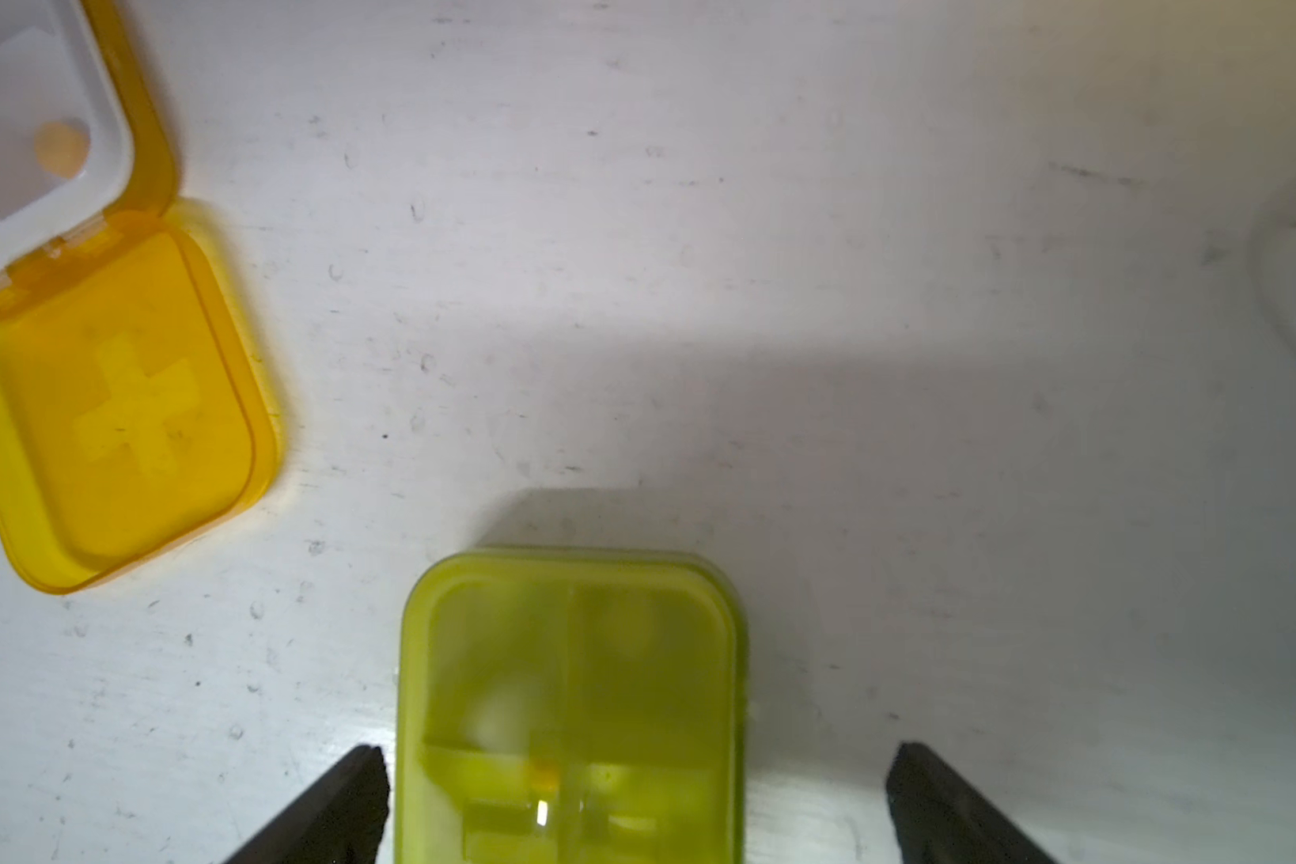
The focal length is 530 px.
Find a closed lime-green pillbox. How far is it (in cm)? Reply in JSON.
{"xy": [569, 738], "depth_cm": 10.7}
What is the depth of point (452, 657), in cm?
11.0
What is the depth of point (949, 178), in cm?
11.4
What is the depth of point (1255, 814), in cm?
10.9
